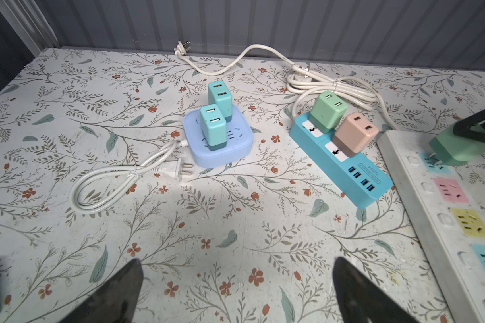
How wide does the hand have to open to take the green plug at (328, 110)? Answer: 43 millimeters
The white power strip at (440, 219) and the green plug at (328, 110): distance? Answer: 182 millimeters
